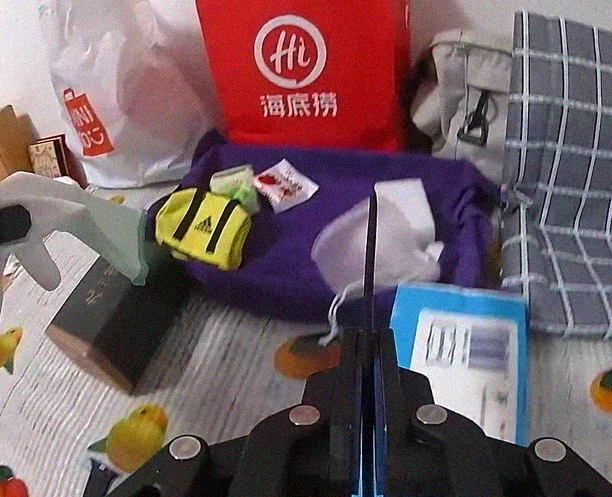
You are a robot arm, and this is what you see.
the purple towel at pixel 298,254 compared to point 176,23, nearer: The purple towel at pixel 298,254.
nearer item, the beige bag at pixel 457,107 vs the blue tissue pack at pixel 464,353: The blue tissue pack.
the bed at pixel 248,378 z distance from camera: 28.3 centimeters.
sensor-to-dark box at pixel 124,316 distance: 27.5 centimeters.
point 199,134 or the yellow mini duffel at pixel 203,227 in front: The yellow mini duffel at pixel 203,227.
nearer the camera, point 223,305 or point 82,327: Point 82,327.
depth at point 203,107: 49.3 centimeters.
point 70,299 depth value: 28.9 centimeters.
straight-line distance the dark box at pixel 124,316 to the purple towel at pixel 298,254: 17.0 centimeters.
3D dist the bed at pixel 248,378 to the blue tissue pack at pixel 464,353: 16.4 centimeters.
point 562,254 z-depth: 28.8 centimeters.
